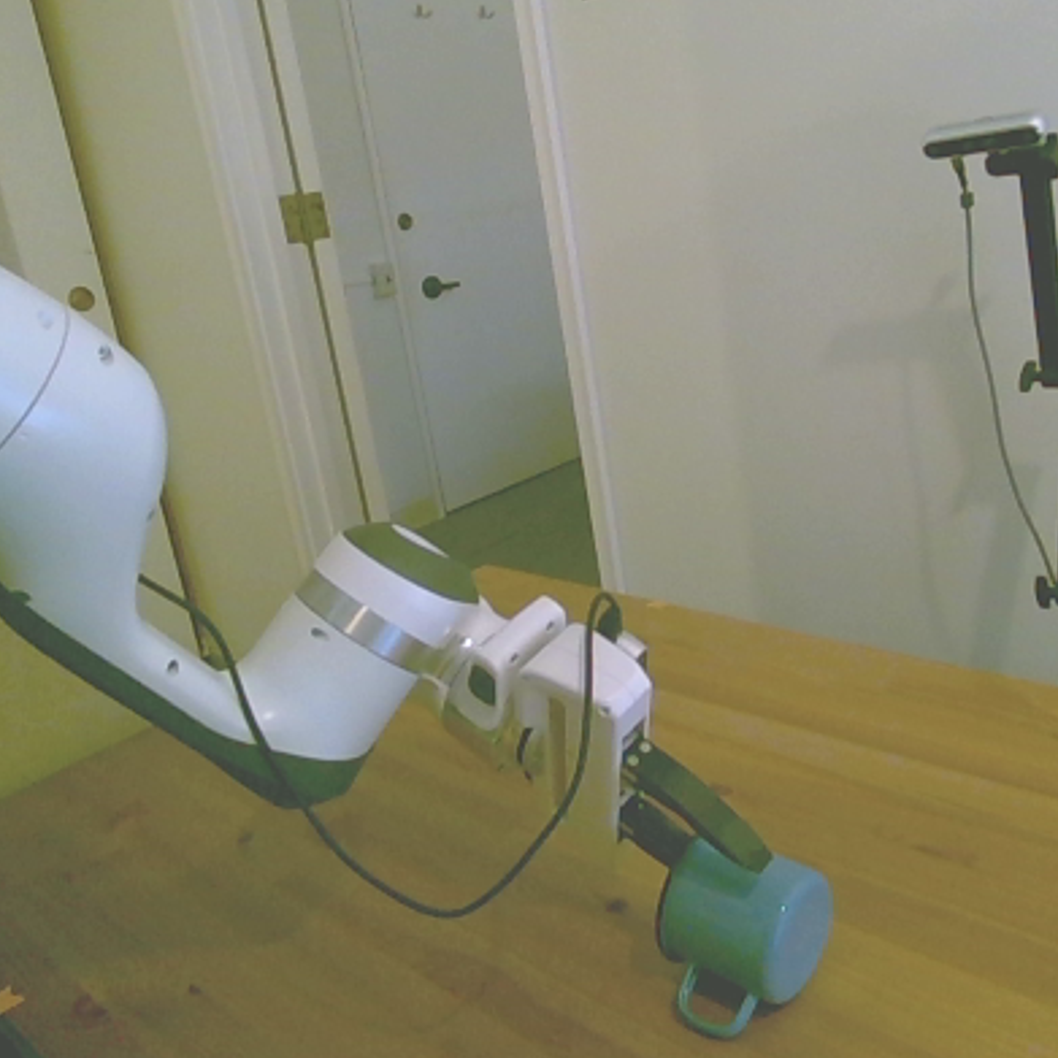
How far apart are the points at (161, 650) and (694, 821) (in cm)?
31.2
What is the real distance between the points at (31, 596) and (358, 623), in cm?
17.6
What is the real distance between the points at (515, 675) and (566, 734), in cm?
5.3
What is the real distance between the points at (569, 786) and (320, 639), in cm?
19.2
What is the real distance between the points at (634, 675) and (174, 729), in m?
0.25
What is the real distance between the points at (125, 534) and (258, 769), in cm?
17.4
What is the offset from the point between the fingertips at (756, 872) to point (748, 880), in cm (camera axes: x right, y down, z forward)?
-0.3, 1.3, 1.9
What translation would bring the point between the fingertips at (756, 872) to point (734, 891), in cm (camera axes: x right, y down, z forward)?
-1.2, 1.7, 1.4
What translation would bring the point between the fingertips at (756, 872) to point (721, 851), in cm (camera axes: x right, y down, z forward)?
-1.9, 0.0, 3.3
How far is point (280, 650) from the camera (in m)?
0.63
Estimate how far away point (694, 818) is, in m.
0.62
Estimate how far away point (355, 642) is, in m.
0.63
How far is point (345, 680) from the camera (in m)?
0.62
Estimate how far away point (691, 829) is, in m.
0.68
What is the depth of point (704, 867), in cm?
65.8
